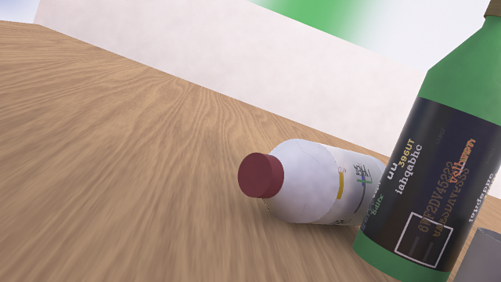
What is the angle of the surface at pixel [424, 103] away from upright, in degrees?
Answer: 0
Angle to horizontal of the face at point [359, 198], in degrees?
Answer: 85
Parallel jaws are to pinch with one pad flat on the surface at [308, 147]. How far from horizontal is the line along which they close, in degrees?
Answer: 58
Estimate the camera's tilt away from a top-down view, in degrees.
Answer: 82
